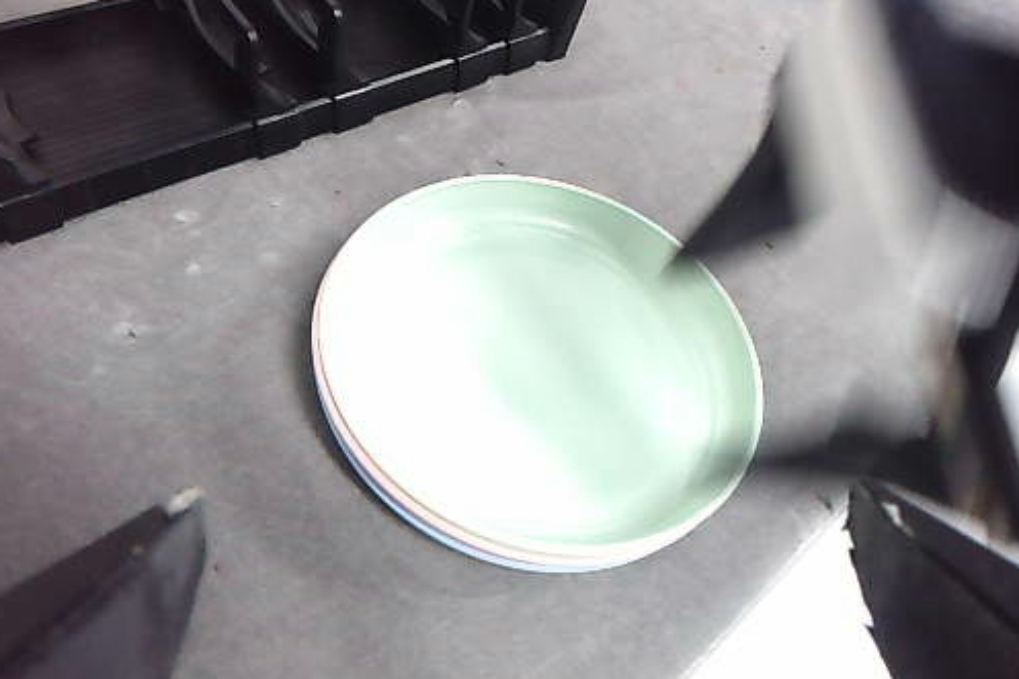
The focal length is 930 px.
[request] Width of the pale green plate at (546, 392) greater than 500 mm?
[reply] nope
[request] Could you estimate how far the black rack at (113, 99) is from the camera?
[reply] I'd estimate 470 mm.
